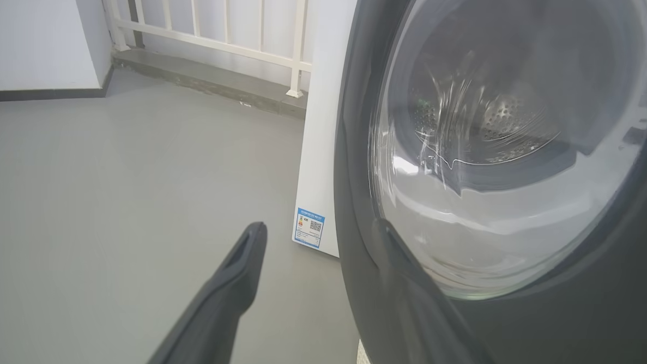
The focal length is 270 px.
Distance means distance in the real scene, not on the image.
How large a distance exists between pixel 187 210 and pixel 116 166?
1.011 ft

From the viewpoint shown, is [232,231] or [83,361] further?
[232,231]

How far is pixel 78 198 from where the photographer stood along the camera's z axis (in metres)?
0.677

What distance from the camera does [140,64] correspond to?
4.415 ft

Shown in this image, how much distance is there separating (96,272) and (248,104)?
100.0cm

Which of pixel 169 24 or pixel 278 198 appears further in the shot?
pixel 169 24

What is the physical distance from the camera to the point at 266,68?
1.396 metres

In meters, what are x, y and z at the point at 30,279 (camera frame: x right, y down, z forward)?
(-0.567, 0.189, 0.494)

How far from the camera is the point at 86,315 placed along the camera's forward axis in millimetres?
463

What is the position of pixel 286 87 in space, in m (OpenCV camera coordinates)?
(-0.195, -0.493, 1.405)

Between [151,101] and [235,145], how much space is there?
53.8cm

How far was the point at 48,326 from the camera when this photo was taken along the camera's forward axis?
1.427 ft

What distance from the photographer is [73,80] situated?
111.1 cm

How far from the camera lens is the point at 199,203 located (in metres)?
0.735

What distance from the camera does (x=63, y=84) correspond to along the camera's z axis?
1104 millimetres

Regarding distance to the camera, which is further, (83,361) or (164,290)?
(164,290)

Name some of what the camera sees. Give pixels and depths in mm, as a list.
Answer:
- white railing (224,33): 1246 mm
- blue sticker (310,226): 612 mm

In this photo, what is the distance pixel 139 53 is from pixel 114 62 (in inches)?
5.58
